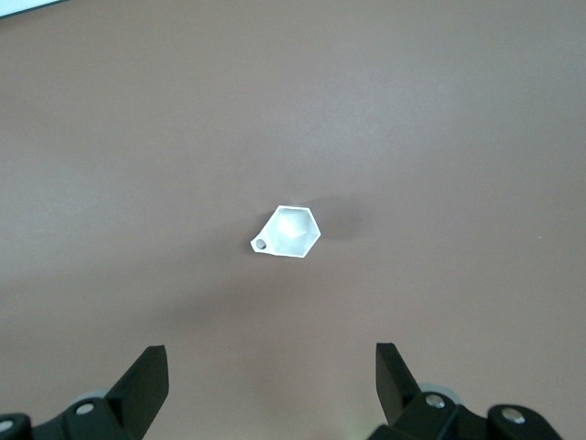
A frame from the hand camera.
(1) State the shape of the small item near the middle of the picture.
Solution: It is angular with straight edges, roughly a hexagon that tapers to a narrow end.
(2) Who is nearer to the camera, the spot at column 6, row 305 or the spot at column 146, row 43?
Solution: spot at column 146, row 43
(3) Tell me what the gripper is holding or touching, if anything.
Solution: The gripper isn't holding anything; its fingers are open and empty.
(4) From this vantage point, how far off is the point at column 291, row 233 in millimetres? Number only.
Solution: 610
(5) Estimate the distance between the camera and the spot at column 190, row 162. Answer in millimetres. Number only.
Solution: 621
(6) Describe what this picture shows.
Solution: A small, pale, shallow item with a hole at one end sits on a plain greyish-brown surface, with two black gripper fingers at the bottom of the view.
